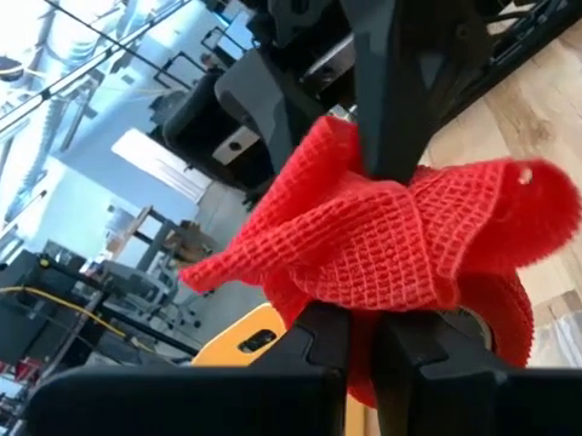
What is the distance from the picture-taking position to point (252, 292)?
325.1 cm

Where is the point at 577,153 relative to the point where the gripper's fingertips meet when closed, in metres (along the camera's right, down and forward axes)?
(0.233, -0.077, 0.216)

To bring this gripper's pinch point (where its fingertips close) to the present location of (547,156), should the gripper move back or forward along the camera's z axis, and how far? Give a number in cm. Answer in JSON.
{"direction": "forward", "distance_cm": 24.3}

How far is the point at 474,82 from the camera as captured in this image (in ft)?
1.637

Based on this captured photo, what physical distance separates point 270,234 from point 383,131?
0.042 metres

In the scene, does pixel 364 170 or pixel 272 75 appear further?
pixel 272 75

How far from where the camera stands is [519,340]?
9.4cm

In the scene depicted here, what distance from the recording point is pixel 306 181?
0.321ft

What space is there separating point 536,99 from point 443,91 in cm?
37.6

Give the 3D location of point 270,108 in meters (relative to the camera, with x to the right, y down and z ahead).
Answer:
(-0.007, -0.042, 0.153)

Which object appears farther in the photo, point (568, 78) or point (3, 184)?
point (3, 184)

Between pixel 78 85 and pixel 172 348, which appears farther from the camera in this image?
pixel 78 85

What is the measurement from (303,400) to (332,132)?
78mm

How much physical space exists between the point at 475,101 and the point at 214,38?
4.626 metres

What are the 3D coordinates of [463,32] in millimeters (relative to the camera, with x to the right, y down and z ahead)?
(57, -62, 126)

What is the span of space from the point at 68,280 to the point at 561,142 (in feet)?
8.495

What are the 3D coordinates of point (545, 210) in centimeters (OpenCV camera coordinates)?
(5.8, -0.2, 8.6)

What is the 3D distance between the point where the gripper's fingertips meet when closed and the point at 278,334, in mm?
309

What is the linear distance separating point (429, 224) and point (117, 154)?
459.2cm

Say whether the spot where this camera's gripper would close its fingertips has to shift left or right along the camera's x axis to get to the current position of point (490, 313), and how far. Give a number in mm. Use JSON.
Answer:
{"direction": "right", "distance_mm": 30}

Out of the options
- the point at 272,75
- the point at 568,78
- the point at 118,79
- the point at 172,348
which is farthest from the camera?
the point at 118,79

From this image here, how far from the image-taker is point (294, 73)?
169mm

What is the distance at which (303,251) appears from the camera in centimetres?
8.8

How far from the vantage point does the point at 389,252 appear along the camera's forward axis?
8.4 centimetres

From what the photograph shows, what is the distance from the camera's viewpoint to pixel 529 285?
294 millimetres

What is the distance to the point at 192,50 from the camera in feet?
14.745

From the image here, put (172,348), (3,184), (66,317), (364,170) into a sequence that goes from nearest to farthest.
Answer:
(364,170)
(66,317)
(172,348)
(3,184)
